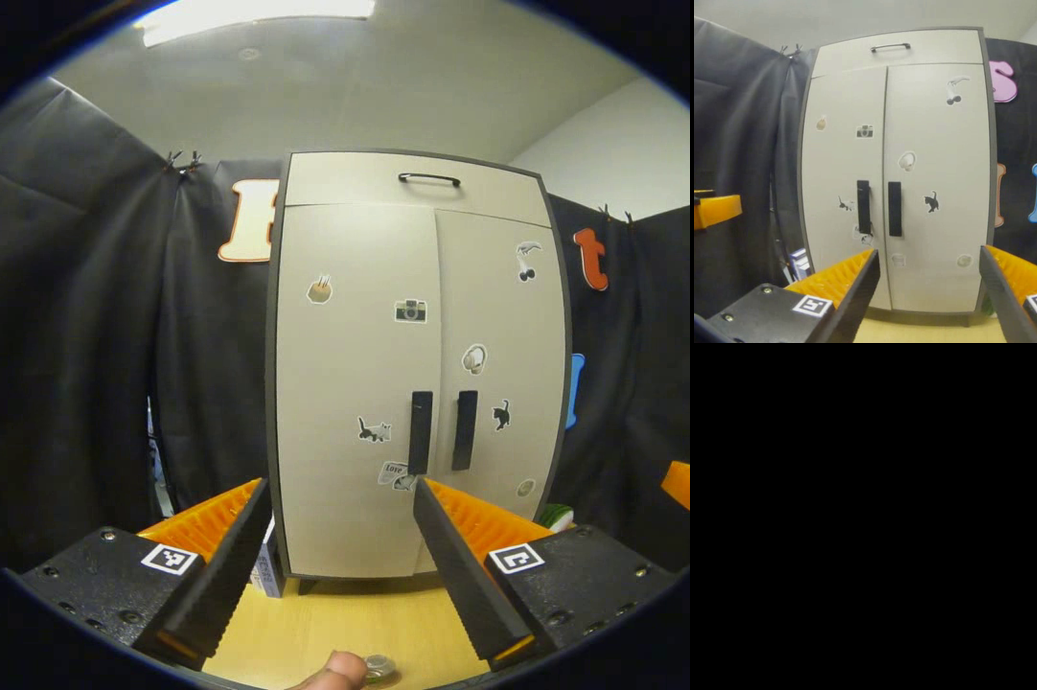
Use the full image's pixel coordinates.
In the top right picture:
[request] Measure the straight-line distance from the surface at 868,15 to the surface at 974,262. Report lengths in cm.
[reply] Estimated: 255.6 centimeters.
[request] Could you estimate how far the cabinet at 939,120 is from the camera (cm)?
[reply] I'd say 47.1 centimeters.
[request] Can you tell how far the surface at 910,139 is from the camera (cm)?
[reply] Estimated at 49.7 centimeters.
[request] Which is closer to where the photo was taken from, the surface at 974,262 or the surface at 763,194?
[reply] The surface at 974,262 is nearer.
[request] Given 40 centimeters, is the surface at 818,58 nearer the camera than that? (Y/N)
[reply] N
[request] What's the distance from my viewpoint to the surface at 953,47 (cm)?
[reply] The depth is 48.7 centimeters.
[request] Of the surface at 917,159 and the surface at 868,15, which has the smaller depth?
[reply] The surface at 917,159, it seems.
